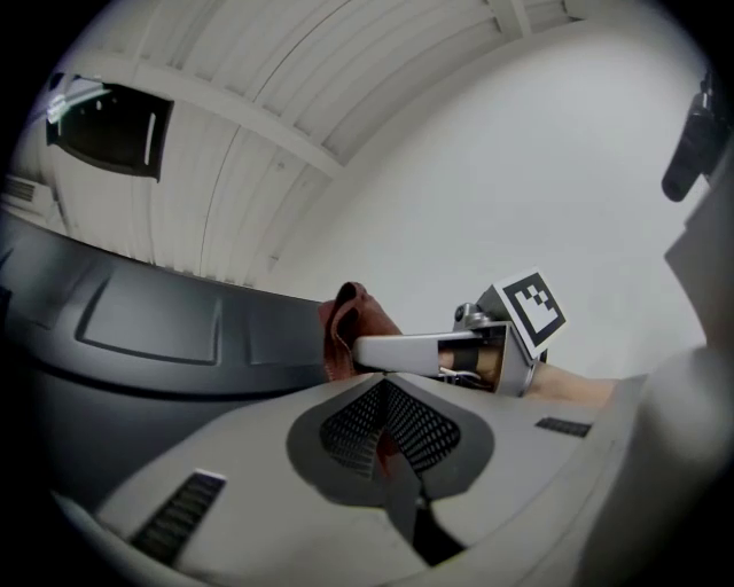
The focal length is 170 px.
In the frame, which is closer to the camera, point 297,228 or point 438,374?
point 438,374

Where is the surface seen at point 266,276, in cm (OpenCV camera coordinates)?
(-113.5, -15.3, 169.3)

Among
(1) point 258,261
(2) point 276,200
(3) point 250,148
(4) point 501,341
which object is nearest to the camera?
(4) point 501,341

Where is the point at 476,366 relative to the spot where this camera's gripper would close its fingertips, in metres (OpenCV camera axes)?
(0.073, 0.005, 0.006)

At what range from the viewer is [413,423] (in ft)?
0.259

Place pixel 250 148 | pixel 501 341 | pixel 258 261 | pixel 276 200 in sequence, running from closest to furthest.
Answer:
pixel 501 341 < pixel 250 148 < pixel 276 200 < pixel 258 261

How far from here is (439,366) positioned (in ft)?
0.392

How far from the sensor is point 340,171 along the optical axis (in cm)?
108.2

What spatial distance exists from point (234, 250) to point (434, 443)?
1.897 metres

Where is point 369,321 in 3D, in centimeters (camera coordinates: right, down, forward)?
(-0.2, 2.8, 15.3)

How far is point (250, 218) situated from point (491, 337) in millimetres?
1621

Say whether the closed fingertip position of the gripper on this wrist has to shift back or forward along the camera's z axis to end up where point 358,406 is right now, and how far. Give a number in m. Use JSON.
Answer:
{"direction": "back", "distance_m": 0.029}

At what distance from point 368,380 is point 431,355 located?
0.050 meters

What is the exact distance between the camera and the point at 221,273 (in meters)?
1.516

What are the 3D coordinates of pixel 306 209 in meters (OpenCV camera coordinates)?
(-0.532, -0.670, 1.287)

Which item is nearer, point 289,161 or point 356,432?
point 356,432

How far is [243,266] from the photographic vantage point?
1559 mm

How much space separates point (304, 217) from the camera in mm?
1301

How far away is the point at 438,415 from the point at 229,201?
1585mm

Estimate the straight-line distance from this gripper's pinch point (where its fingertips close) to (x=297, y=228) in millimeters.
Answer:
1519

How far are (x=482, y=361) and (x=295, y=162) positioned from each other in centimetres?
137.6

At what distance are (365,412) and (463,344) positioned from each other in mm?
86

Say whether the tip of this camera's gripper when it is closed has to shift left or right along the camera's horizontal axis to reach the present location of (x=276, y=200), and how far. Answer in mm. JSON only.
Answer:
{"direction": "left", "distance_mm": 729}

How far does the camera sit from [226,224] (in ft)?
3.641

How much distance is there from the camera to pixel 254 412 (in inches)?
2.37

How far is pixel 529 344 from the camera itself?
8.9 cm
